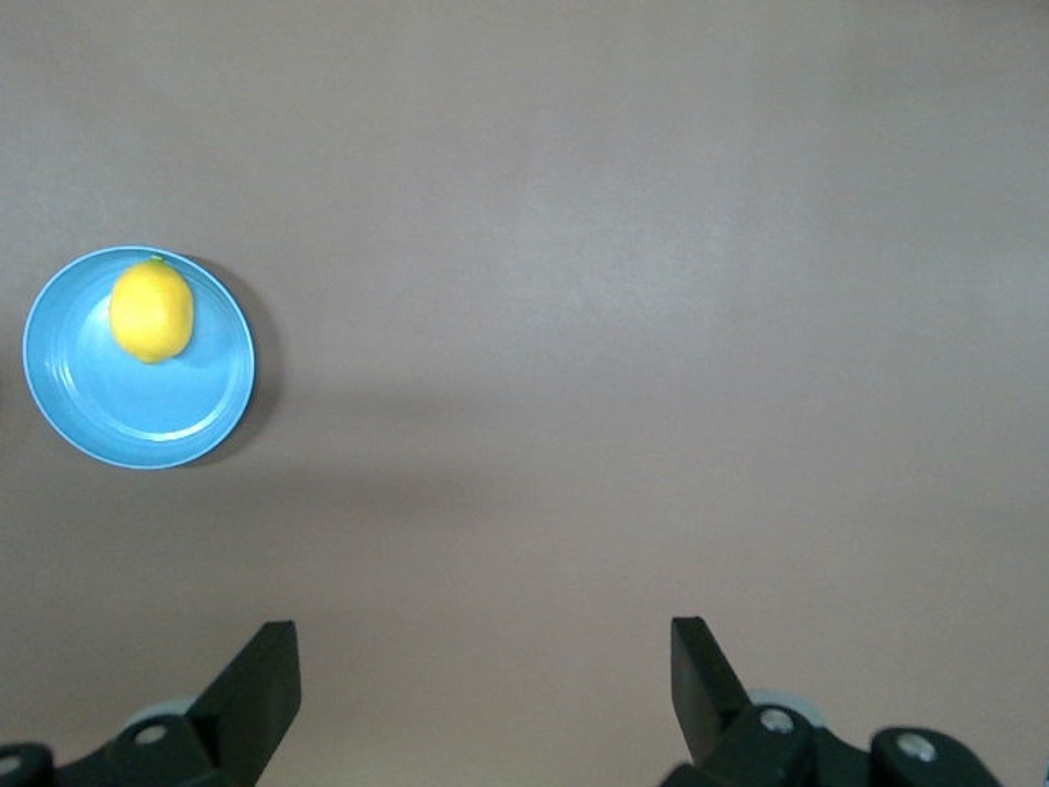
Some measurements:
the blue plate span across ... 19.6 cm.
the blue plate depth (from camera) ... 58.0 cm.
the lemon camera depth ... 51.8 cm.
